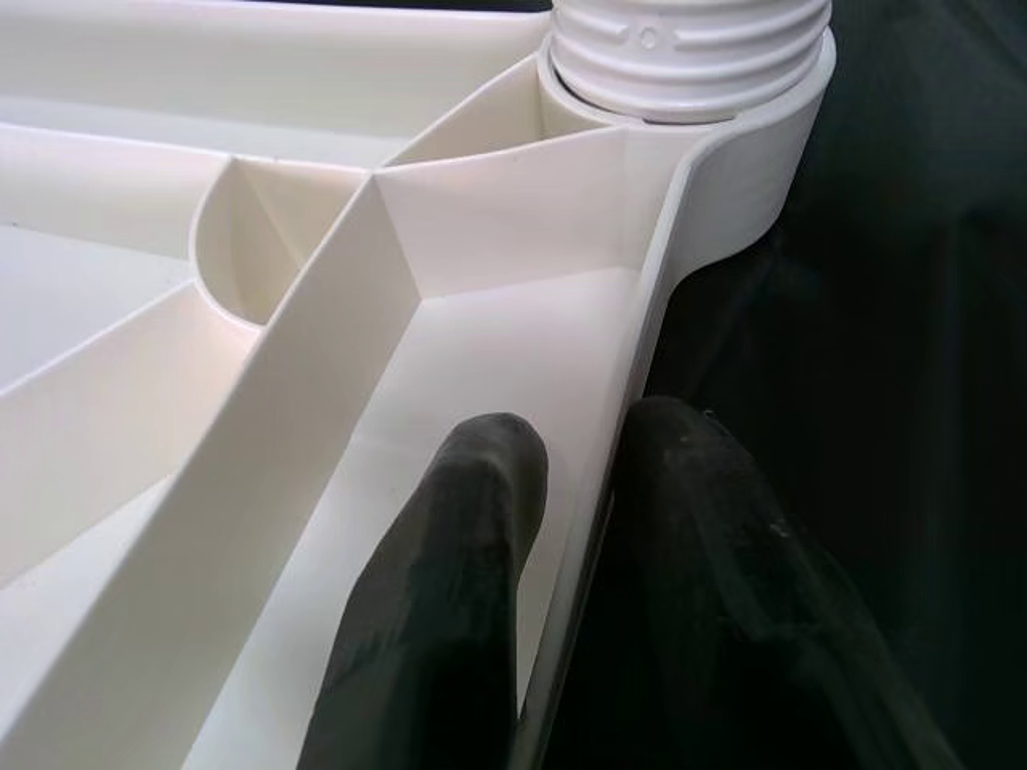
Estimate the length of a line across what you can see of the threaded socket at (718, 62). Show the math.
Actual size ≈ 4.8 cm
Edges: (551, 62), (811, 62)
Size in pixels = 811 − 551 = 260 px
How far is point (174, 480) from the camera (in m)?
0.092
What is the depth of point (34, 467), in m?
0.121
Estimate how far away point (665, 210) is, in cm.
11.1
